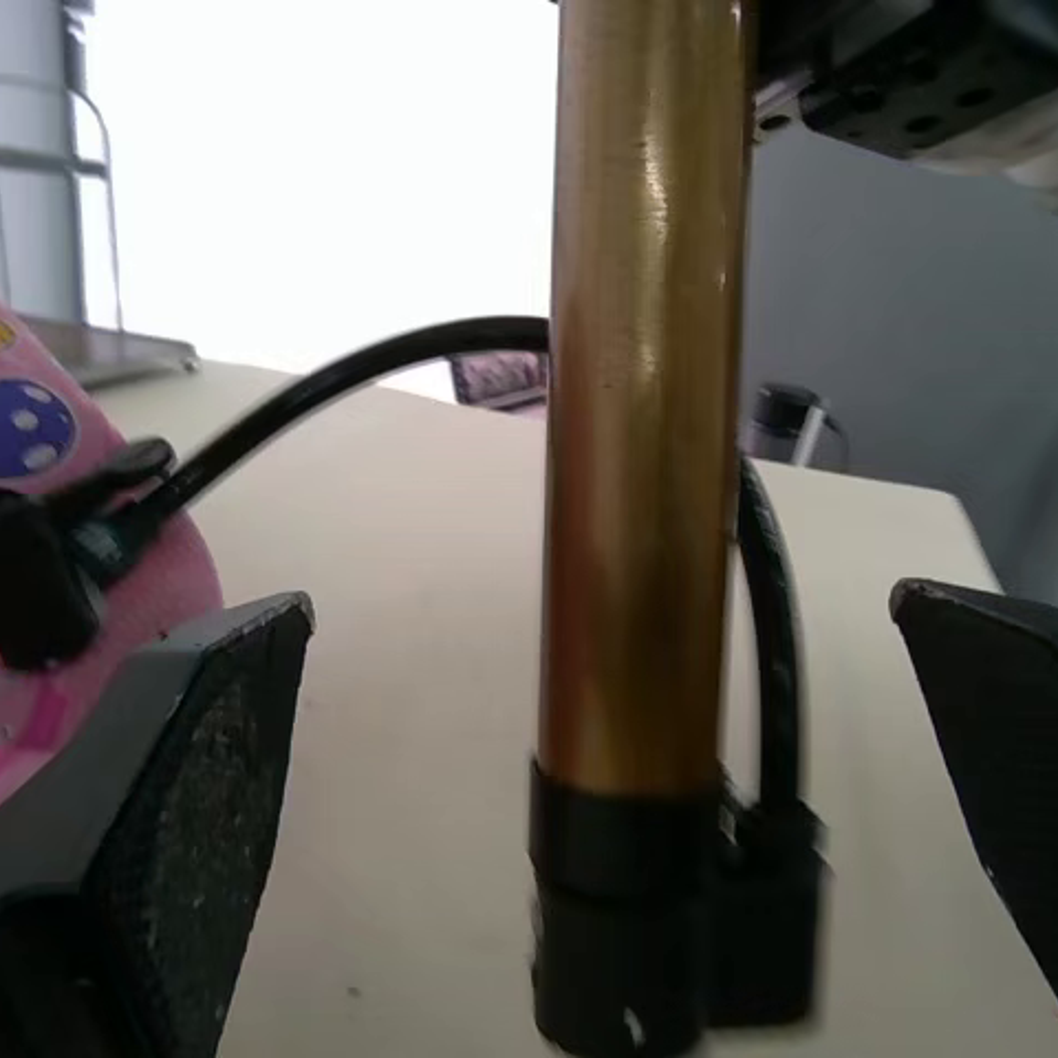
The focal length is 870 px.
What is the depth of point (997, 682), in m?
0.078
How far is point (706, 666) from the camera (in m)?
0.087
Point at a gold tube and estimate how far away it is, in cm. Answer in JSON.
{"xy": [651, 111], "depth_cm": 9.4}
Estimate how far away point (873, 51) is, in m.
0.145
